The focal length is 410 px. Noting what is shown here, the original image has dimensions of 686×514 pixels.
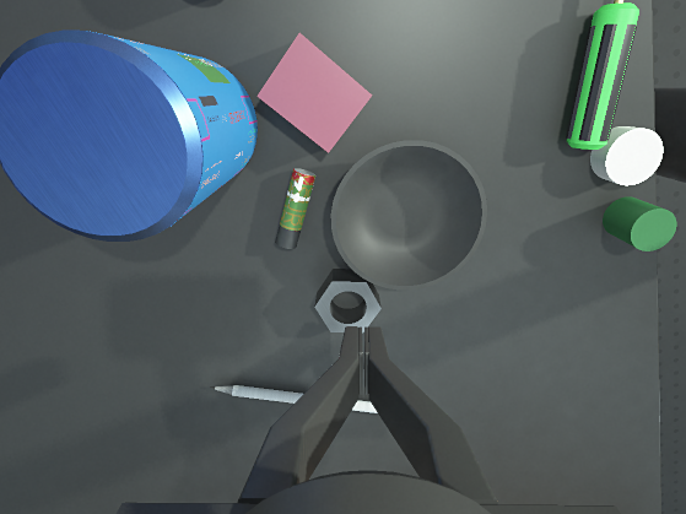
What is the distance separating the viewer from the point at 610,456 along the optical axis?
35.0cm

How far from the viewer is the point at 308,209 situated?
26.5cm

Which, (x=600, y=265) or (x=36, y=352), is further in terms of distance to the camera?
(x=36, y=352)

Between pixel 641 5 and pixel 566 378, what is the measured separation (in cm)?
25.7

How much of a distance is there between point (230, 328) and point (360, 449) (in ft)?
0.506

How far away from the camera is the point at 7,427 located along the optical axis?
13.21 inches

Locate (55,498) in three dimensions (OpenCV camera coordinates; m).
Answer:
(-0.251, 0.211, 0.367)

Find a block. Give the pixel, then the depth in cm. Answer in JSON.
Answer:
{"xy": [314, 93], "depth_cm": 21.6}

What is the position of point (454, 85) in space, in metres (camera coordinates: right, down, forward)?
(0.066, -0.102, 0.236)

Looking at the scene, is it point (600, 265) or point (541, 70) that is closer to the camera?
point (541, 70)

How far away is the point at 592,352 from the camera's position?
12.15 inches

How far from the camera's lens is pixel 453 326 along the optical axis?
300 mm

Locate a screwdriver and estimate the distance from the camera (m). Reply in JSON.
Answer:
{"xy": [603, 68], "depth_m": 0.213}

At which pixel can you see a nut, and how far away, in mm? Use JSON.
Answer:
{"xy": [341, 314], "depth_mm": 285}

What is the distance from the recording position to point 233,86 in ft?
0.696

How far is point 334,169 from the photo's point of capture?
25.5 cm

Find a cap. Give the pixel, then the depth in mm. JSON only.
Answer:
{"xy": [639, 223], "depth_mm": 238}

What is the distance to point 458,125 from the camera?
24.5 centimetres

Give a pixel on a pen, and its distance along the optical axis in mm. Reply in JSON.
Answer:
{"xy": [280, 395], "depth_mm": 315}

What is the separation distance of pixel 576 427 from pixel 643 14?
0.304 metres

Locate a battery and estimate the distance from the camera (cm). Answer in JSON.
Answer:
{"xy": [295, 207], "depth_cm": 25.0}

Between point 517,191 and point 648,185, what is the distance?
86 millimetres
